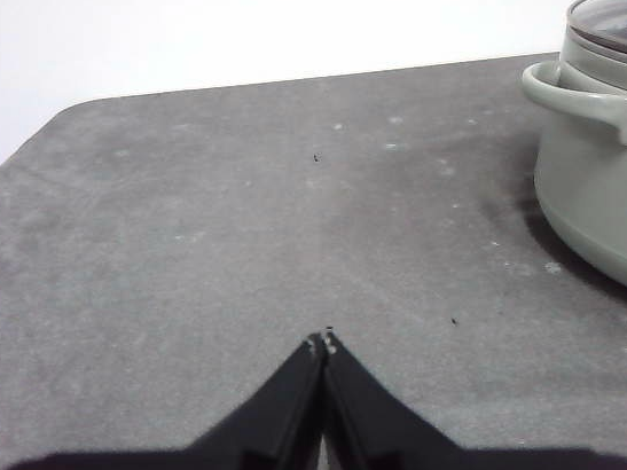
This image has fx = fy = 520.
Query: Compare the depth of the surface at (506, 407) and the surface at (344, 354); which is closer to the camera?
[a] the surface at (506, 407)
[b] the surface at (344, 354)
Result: b
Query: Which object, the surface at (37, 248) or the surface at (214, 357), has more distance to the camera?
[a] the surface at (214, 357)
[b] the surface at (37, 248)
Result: b
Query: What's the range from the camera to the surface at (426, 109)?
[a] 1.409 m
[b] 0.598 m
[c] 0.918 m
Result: b
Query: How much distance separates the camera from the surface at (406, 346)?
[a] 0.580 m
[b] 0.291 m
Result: b
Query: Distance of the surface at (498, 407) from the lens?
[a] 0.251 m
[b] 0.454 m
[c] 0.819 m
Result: a
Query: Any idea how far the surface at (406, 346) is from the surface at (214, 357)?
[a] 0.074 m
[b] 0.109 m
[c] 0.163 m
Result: b
